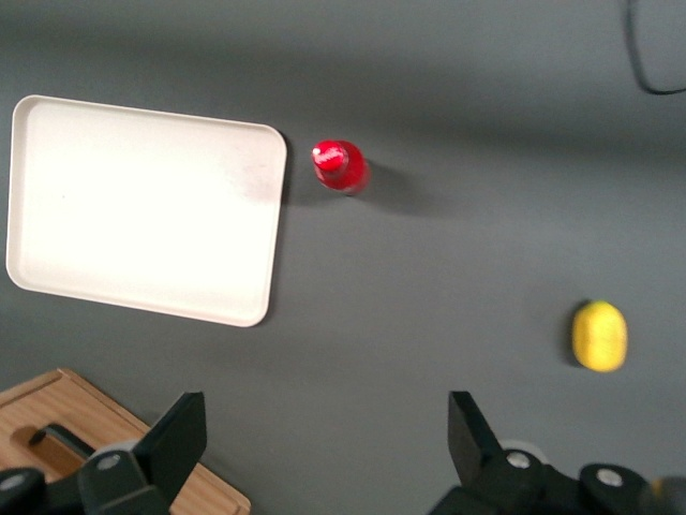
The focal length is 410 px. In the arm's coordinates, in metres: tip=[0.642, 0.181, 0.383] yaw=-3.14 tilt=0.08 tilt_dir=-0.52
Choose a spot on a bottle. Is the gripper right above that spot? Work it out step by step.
Bottle: pixel (339, 167)
Where the gripper would land: (363, 272)
Error right in the image ≈ -0.011 m
Error up in the image ≈ 0.112 m
Image right, in the arm's axes = (cos(yaw), sin(yaw)) = (cos(-3.14), sin(-3.14)) = (-1.000, -0.002)
Image up, in the arm's axes = (-sin(yaw), cos(yaw)) = (0.002, -1.000)
Move = error right × image right + error up × image up = -0.011 × (-1.000, -0.002) + 0.112 × (0.002, -1.000) = (0.011, -0.112) m
New position = tip + move = (0.642, 0.181) + (0.011, -0.112) = (0.653, 0.069) m
Length of the move = √(0.011² + (-0.112)²) = 0.113 m
Lined up (within 0.02 m)? 0.113 ≥ 0.02, so no
